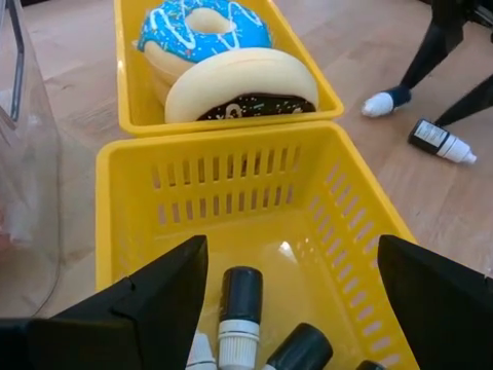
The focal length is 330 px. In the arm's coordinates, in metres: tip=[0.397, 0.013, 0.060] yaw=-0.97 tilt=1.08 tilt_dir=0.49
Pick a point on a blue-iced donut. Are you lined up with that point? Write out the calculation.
Blue-iced donut: at (199, 28)
Spot straight below the gripper: (263, 304)
Error right in the picture ≈ -0.047 m
Error up in the picture ≈ 0.150 m
Picture right, in the arm's axes = (cos(yaw), sin(yaw)) = (cos(-0.97), sin(-0.97)) = (0.565, -0.825)
Picture up, in the arm's axes = (-sin(yaw), cos(yaw)) = (0.825, 0.565)
Move = error right · picture right + error up · picture up = -0.047 · (0.565, -0.825) + 0.150 · (0.825, 0.565) = (0.097, 0.124) m
Target = tip + move = (0.397, 0.013) + (0.097, 0.124) = (0.494, 0.137) m
Distance to move = √(0.097² + 0.124²) = 0.157 m
Lined up (within 0.02 m)? 0.157 ≥ 0.02, so no
